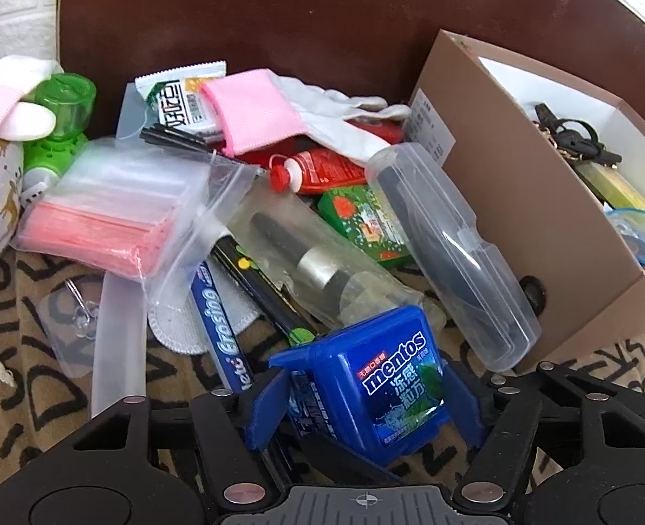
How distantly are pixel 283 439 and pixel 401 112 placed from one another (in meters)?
0.26

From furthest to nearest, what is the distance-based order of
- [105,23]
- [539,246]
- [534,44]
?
[534,44], [105,23], [539,246]

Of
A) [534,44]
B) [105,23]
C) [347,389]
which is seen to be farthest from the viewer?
[534,44]

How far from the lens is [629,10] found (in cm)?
29.9

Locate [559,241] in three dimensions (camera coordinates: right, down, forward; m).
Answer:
(0.134, -0.013, 0.203)

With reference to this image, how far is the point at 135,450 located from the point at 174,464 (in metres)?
0.10

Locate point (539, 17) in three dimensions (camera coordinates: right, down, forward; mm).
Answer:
(210, -252, 310)

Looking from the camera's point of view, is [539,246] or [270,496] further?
[539,246]

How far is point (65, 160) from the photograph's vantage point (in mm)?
227

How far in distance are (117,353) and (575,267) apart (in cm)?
24.7

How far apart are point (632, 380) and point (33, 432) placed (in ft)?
1.36

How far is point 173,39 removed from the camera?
0.905ft

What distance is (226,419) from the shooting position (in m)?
0.09

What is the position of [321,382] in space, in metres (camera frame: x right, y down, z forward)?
(-0.001, 0.040, 0.131)

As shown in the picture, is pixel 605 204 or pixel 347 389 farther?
pixel 605 204

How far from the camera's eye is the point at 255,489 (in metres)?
0.06

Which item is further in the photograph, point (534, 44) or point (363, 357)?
point (534, 44)

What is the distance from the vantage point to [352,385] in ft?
0.42

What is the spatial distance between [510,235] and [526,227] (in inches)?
0.63

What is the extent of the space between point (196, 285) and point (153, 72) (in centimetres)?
20.5

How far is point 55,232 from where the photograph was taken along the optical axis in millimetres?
189

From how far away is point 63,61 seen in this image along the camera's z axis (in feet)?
0.84

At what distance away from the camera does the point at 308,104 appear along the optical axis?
11.32 inches
